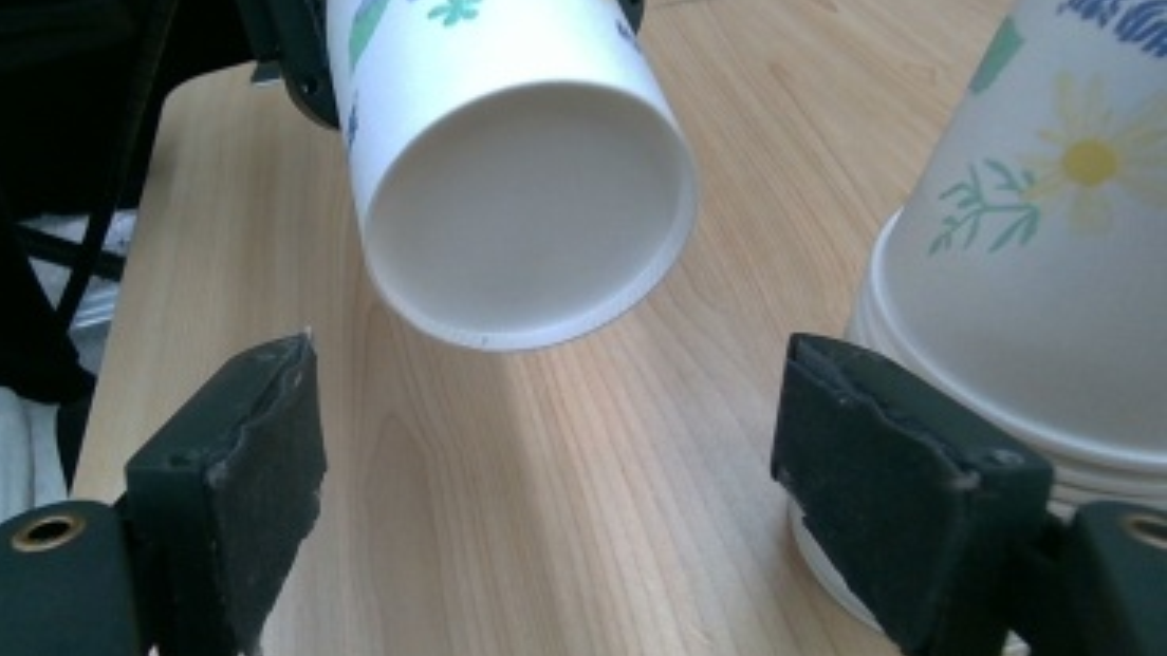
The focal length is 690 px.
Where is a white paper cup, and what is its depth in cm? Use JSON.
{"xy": [524, 172], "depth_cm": 10.2}
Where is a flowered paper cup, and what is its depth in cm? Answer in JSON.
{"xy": [1016, 286], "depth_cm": 10.0}
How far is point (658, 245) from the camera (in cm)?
11.6
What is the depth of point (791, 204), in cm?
29.3
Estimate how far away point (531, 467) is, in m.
0.23
